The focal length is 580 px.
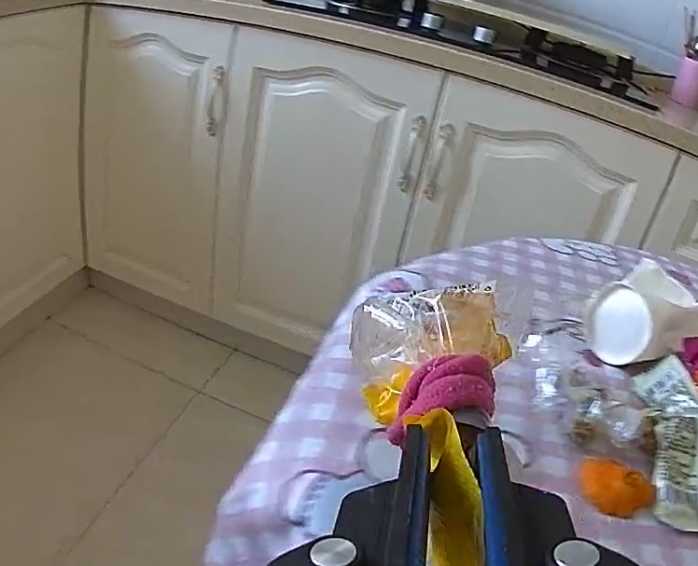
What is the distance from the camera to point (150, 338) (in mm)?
1349

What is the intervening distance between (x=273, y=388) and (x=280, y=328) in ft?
0.450

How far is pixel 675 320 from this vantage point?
34.0cm

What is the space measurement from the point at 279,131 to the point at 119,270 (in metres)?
0.611

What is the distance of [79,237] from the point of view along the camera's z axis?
1359mm

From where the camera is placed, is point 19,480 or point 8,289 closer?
point 19,480

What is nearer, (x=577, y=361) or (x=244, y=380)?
(x=577, y=361)

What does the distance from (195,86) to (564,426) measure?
1009 mm

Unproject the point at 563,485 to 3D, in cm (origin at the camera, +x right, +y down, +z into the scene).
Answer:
(10.3, 10.0, 25.7)

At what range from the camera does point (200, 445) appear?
43.80 inches

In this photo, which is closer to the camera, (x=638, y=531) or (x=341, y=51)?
(x=638, y=531)

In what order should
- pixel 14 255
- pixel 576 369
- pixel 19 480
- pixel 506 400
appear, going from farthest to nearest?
pixel 14 255 > pixel 19 480 > pixel 576 369 > pixel 506 400

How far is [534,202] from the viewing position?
938 millimetres

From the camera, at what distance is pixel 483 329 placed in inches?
5.60

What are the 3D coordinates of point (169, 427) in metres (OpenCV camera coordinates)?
(-0.381, 0.293, 1.136)

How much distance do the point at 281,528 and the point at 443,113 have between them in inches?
32.05

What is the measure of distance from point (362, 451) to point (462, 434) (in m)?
0.148

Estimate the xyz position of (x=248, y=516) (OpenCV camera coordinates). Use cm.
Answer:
(-5.0, 10.7, 25.1)

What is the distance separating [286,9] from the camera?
955mm

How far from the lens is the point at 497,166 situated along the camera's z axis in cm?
93.4

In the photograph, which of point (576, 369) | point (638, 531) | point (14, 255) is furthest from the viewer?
point (14, 255)

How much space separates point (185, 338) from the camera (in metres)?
1.376

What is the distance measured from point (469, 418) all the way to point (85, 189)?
1390mm
